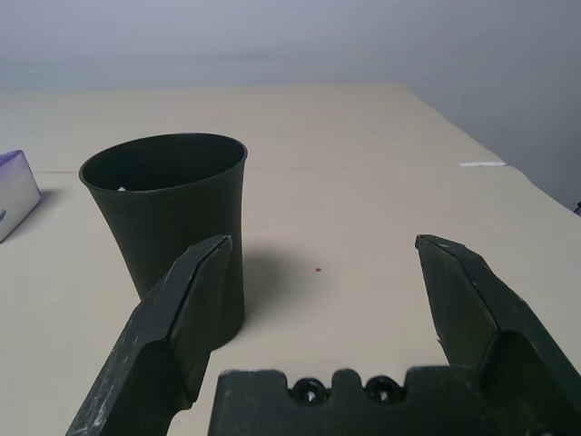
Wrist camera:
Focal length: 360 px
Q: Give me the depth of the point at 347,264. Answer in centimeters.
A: around 28.0 cm
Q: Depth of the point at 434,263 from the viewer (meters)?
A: around 0.107 m
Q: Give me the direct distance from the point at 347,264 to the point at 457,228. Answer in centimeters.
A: around 11.9 cm
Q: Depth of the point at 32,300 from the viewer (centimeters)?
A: around 24.8 cm
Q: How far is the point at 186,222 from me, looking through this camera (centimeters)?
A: around 16.2 cm
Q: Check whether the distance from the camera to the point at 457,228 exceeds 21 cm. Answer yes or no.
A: yes
